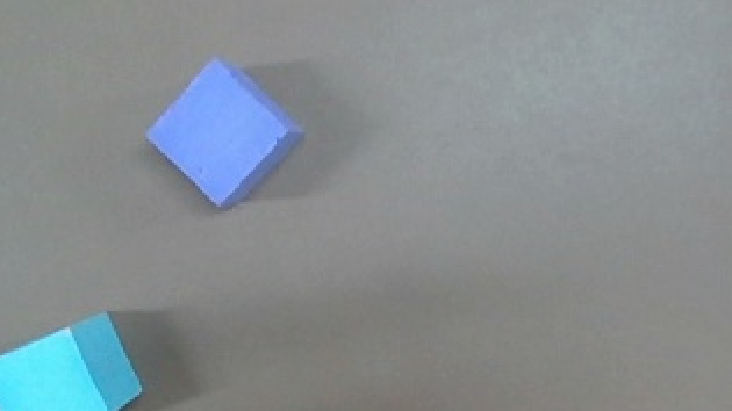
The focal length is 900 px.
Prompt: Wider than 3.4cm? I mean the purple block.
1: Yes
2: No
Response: 1

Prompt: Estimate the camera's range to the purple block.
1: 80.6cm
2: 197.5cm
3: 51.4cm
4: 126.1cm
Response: 3

